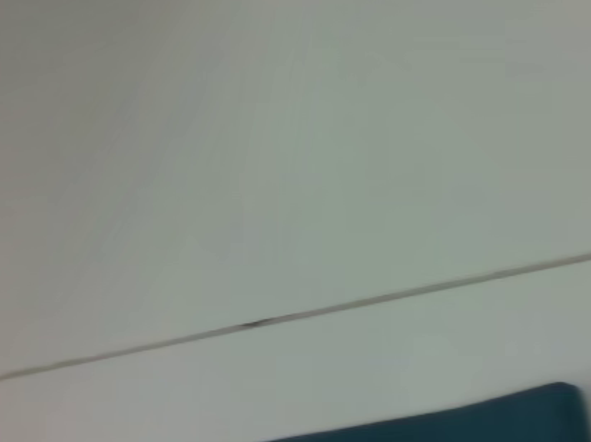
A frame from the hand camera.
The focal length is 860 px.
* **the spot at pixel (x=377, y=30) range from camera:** 19.7 inches.
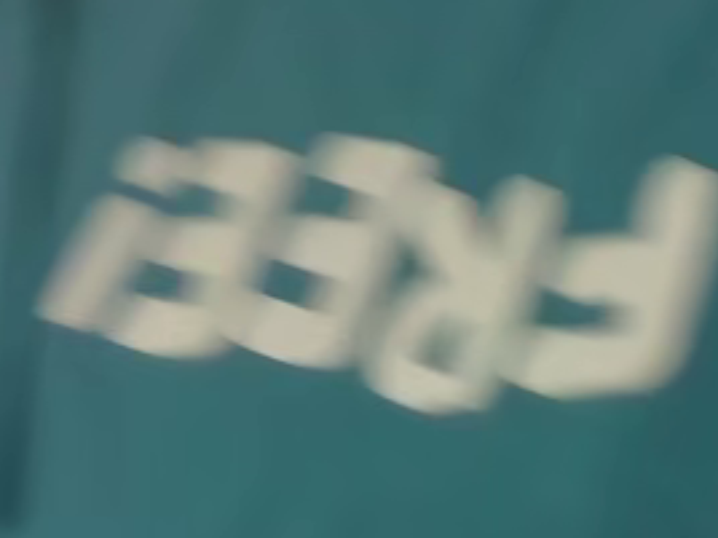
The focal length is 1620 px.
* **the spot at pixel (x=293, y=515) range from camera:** 12.9 inches.
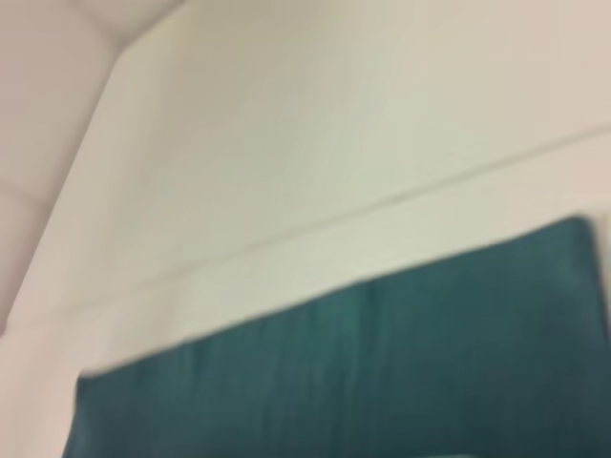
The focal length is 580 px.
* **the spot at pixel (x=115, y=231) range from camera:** 30.8 inches.
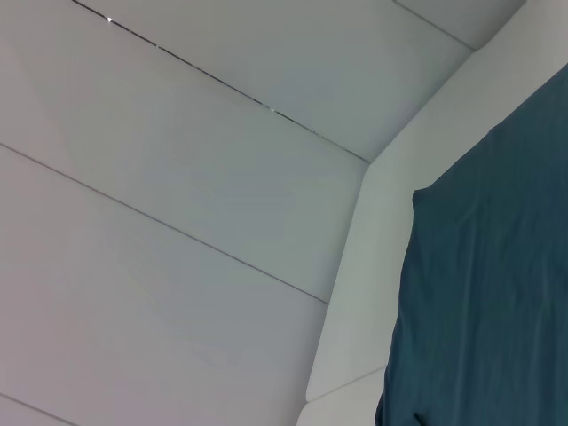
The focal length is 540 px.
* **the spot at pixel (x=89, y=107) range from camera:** 41.1 inches.
